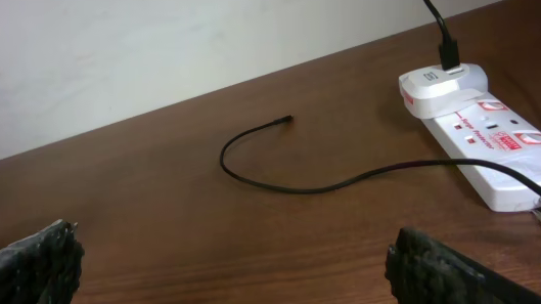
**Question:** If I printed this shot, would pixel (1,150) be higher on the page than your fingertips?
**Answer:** Yes.

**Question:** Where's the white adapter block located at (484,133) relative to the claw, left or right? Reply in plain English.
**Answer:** I'm going with right.

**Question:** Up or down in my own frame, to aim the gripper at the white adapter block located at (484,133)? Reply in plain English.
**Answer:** It's down.

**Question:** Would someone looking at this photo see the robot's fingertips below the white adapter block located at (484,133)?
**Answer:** Yes.

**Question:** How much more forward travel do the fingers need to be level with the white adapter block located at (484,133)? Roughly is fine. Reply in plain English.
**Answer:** About 0.18 m.

